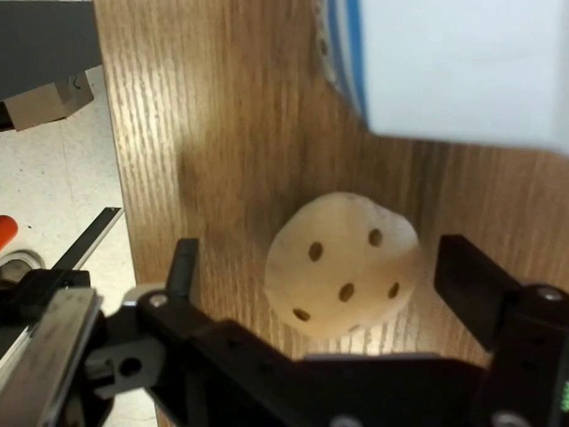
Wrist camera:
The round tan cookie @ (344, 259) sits 16.3 cm from the camera.
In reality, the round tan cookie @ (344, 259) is 5.6 cm wide.
